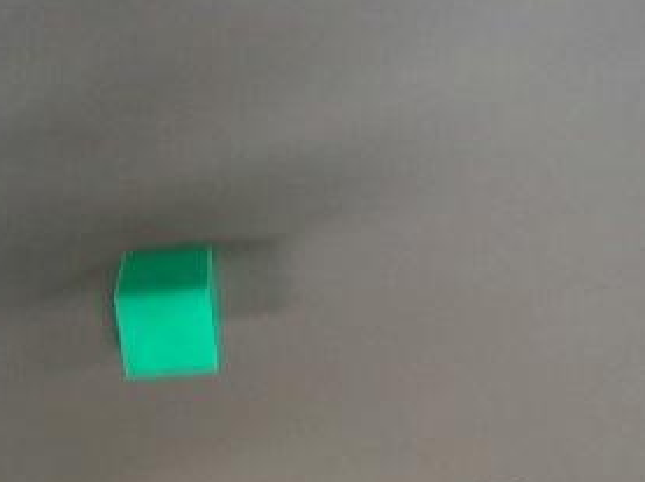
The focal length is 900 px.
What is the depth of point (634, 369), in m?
0.393
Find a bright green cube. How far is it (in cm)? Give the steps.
Pixel: (168, 313)
Opposite edges: (161, 250), (173, 375)
Size in pixels = sqrt((173 - 161)^2 + (375 - 250)^2) = 126 px
Actual size: about 4.9 cm
Depth = focal length * actual size / size in pixels = 900 * 4.9 / 126 = 35.0 cm
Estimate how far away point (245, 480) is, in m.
0.408
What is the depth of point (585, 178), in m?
0.357
